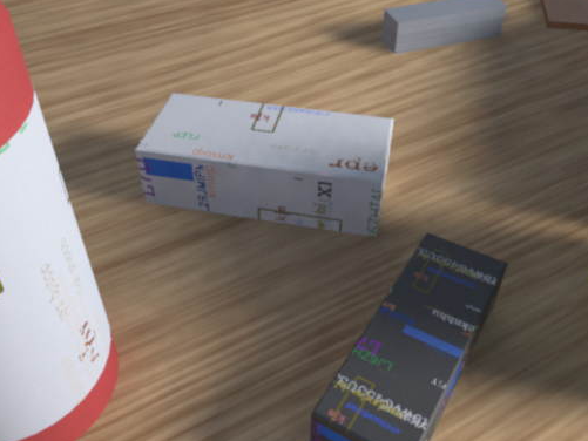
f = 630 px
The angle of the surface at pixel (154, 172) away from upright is 0 deg.
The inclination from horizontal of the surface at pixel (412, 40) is 90 deg.
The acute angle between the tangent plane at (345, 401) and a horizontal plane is 0 deg.
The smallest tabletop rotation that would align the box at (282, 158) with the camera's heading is 78 deg.
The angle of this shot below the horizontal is 43 deg.
